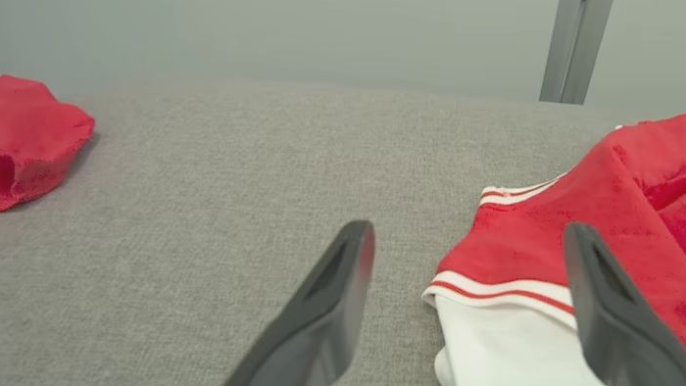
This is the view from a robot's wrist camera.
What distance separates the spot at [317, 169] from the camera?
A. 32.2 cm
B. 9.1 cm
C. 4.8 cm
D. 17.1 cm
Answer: A
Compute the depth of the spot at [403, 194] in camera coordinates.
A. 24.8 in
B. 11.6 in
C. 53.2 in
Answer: B
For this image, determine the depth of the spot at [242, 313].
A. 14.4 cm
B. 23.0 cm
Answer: B
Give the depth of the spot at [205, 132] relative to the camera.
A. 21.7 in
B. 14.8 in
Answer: B
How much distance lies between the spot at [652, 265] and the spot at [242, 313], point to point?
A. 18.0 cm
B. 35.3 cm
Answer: A
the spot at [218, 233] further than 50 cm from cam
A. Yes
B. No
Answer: B
